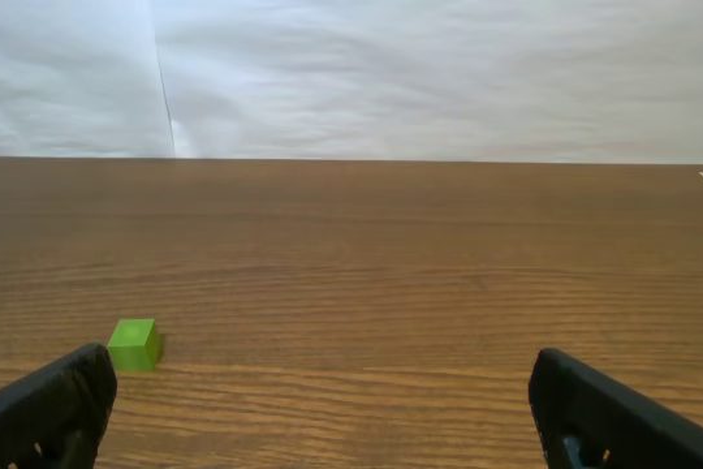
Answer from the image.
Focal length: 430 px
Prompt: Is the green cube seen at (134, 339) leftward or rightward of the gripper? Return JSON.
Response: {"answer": "left"}

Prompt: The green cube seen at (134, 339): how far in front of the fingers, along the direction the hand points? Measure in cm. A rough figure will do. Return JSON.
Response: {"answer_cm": 13}

